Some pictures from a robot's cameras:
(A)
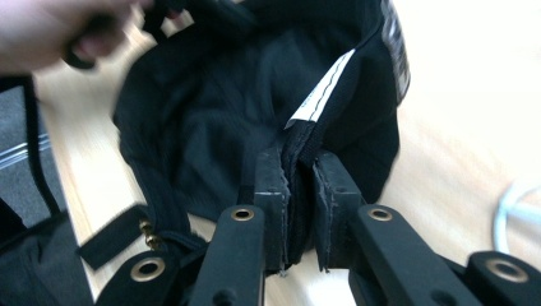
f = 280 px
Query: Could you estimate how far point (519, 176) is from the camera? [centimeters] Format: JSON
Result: {"value_cm": 18.8}
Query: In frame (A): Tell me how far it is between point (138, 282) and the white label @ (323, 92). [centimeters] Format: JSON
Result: {"value_cm": 7.6}
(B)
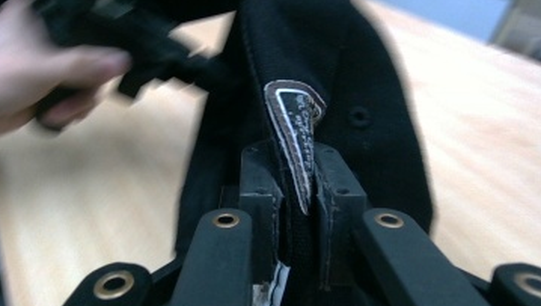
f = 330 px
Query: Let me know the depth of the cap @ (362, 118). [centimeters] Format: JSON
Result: {"value_cm": 13.3}
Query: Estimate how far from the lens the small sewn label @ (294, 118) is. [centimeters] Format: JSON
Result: {"value_cm": 9.7}
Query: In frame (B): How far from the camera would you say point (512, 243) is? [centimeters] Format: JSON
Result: {"value_cm": 23.2}
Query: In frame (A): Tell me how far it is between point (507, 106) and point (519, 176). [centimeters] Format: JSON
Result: {"value_cm": 7.6}
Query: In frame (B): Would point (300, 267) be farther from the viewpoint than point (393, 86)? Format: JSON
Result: {"value": false}
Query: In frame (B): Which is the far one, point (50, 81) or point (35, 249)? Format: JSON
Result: {"value": "point (35, 249)"}
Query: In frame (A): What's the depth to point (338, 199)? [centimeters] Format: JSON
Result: {"value_cm": 7.4}
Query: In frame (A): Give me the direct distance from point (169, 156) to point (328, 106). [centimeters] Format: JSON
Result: {"value_cm": 14.5}
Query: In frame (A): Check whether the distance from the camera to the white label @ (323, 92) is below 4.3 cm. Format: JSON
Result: {"value": false}
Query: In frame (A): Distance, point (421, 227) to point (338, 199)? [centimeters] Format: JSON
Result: {"value_cm": 12.6}
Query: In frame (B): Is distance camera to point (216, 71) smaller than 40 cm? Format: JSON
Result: {"value": true}
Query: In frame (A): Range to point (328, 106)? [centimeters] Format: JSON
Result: {"value_cm": 9.3}
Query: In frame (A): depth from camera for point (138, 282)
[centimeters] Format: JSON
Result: {"value_cm": 5.3}
